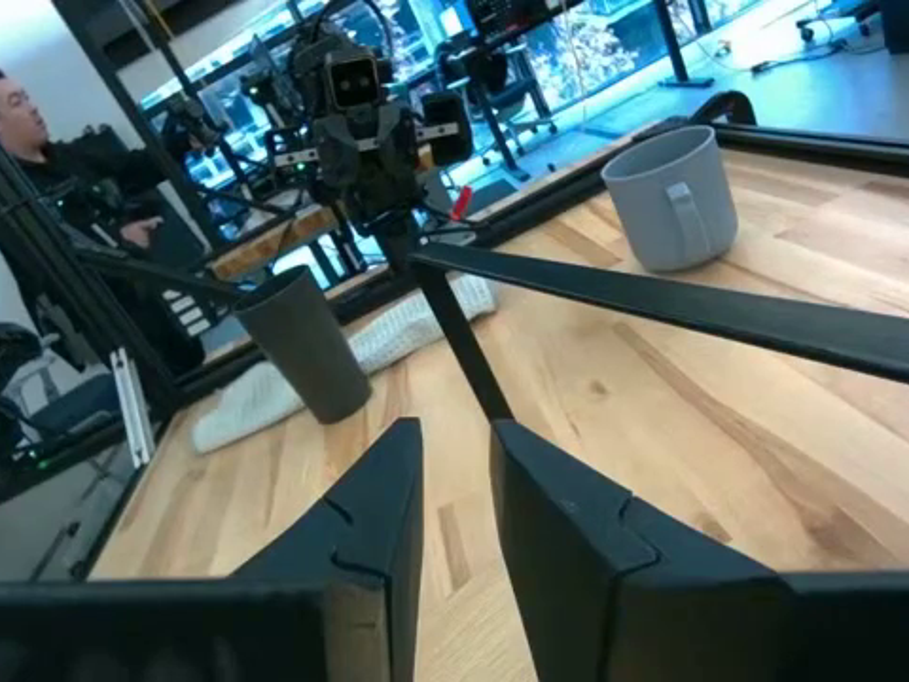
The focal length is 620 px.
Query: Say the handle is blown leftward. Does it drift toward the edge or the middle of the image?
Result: The middle.
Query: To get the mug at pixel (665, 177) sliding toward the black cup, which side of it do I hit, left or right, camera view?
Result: Right.
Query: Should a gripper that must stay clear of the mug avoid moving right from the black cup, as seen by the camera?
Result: Yes.
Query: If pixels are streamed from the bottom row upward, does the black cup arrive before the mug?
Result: Yes.
